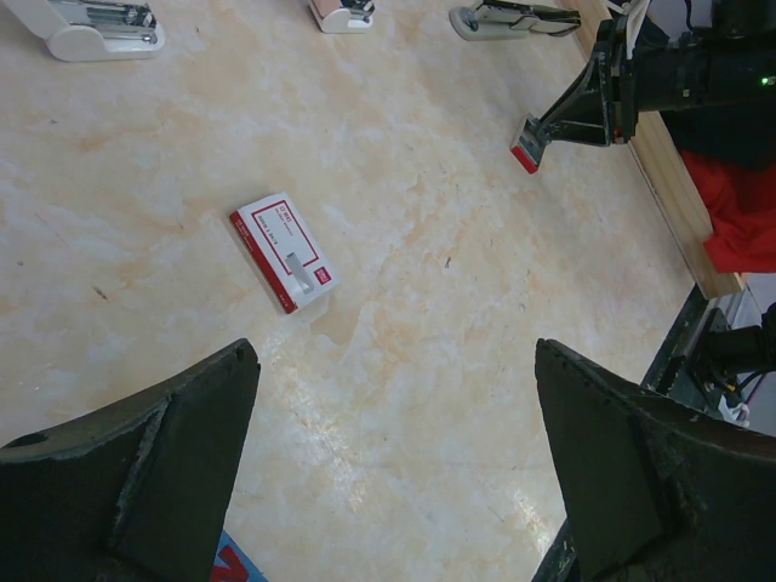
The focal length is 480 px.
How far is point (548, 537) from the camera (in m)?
0.38
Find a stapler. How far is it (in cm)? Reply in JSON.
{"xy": [79, 29], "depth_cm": 23.7}
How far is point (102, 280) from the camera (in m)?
0.23
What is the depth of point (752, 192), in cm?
68.1
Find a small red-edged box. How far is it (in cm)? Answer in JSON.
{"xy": [270, 224], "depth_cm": 28.5}
